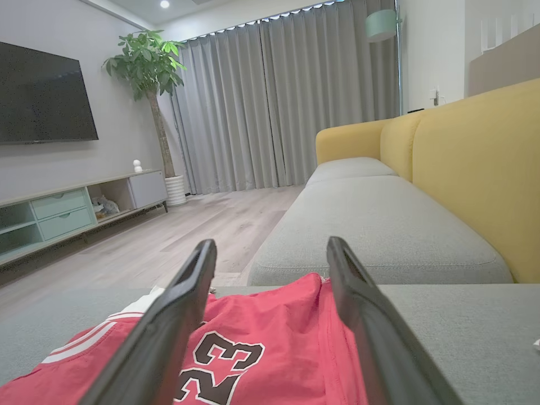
Query: Find any curtains. Give the pixel, then the depth in feet.
Result: [273, 107], 12.1 ft
